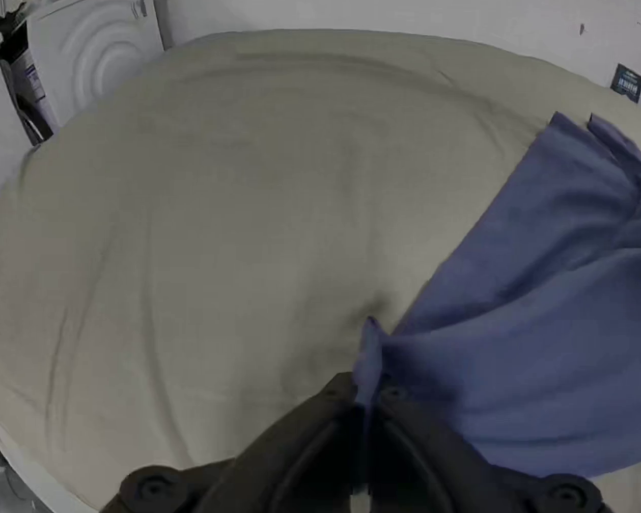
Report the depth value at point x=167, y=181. The distance between the lens and point x=167, y=181 is 23.5 centimeters.
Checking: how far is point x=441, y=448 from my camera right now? The depth of point x=441, y=448 is 5.9 centimeters.
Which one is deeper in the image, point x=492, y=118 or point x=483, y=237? Between point x=483, y=237 and point x=492, y=118, the greater distance from the camera belongs to point x=492, y=118.
